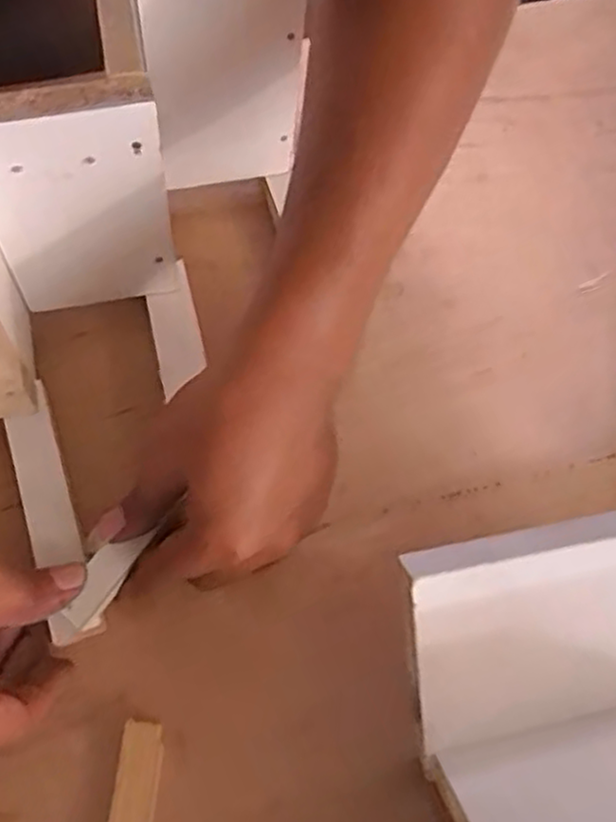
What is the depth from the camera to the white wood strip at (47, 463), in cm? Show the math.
Edges: (34, 382), (73, 563)
Real size parallel to the image plane: about 10.1 cm
Apparent size = sqrt((73 - 34)^2 + (563 - 382)^2) = 185 px
Focal length: about 740 px
Distance from the camera = focal length * real size / apparent size = 740 * 10.1 / 185 = 40.4 cm
